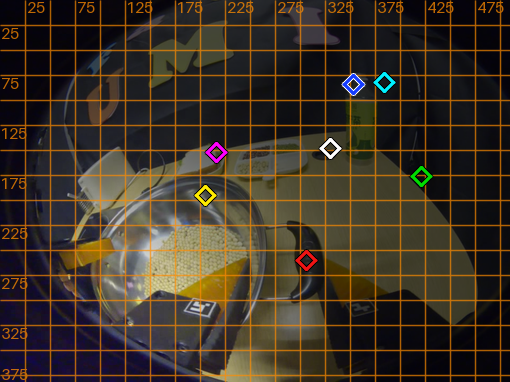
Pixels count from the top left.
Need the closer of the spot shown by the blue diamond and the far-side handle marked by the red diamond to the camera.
The far-side handle marked by the red diamond is nearer the lens.

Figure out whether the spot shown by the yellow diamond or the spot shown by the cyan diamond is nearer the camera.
The spot shown by the yellow diamond is the nearer one.

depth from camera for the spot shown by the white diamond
Estimated at 395 mm.

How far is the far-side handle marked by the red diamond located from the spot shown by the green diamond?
Approximately 806 mm.

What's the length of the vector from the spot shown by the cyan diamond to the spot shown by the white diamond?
Just about 461 mm.

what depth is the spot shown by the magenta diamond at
That's 460 mm.

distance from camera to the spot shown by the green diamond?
Close to 485 mm.

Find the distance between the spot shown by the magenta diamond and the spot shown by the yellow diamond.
Close to 250 mm.

